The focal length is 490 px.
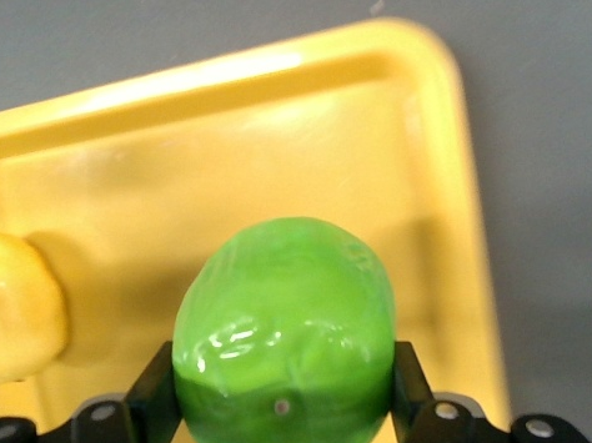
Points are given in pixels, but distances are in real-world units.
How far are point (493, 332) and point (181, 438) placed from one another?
7.90 inches

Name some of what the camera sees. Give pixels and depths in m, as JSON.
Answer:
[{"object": "yellow potato", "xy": [0, 303], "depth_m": 0.278}, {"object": "apple", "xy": [281, 361], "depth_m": 0.140}, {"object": "tray", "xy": [281, 147], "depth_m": 0.268}]

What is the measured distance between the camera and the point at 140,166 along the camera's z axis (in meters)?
0.29

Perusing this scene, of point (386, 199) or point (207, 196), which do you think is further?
point (207, 196)

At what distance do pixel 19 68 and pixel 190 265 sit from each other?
0.17 metres

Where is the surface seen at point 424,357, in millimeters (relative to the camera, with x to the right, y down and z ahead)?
(69, 74, 263)

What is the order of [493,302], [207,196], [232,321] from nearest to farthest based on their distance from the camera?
[232,321], [493,302], [207,196]

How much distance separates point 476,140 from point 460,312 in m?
0.09

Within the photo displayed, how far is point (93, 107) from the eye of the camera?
0.879ft

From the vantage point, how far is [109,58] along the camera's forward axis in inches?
11.38

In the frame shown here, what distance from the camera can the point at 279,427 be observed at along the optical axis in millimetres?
142

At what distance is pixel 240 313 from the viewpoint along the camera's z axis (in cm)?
14.3

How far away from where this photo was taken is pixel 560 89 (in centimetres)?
22.8

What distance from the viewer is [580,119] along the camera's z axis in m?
0.23

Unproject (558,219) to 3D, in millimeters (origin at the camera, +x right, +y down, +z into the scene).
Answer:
(132, -1, 238)

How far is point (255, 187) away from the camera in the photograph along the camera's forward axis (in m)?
0.28

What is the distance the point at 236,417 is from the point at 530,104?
0.648ft

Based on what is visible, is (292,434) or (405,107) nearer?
(292,434)
